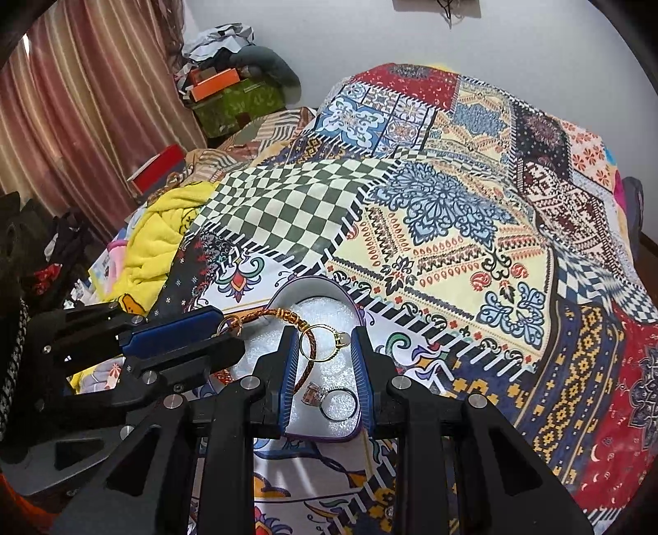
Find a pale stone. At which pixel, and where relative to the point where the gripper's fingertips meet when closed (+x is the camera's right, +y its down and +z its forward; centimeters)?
(341, 339), offset (1.1, 0.3, 1.7)

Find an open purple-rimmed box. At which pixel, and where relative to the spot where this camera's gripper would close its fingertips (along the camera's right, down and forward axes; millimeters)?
(356, 309), offset (20, -15, 18)

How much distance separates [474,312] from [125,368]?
19.0 centimetres

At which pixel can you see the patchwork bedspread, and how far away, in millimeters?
[452, 230], 168 millimeters

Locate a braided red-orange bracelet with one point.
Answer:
[284, 315]

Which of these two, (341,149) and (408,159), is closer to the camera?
(408,159)

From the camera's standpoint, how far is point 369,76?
45.0 centimetres

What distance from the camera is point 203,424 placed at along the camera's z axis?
0.063 m

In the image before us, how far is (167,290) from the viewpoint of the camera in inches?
9.44

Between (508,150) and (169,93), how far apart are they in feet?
6.117

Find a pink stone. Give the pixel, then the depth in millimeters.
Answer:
[337, 405], 123 millimeters

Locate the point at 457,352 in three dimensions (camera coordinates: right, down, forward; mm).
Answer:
(84, 49, 134)

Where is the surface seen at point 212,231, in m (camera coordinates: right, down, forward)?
(-0.108, -0.040, 0.234)

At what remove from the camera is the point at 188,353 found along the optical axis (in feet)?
0.311

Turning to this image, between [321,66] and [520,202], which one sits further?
[321,66]

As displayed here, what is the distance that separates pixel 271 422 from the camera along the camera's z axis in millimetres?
65

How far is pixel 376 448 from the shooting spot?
12.1 cm

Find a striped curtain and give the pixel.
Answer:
(82, 103)

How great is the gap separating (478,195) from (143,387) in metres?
0.297

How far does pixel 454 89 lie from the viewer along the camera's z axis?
41.7 centimetres

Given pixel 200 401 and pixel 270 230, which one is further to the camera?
pixel 270 230

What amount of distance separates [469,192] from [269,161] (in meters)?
0.384

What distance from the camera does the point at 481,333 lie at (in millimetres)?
128
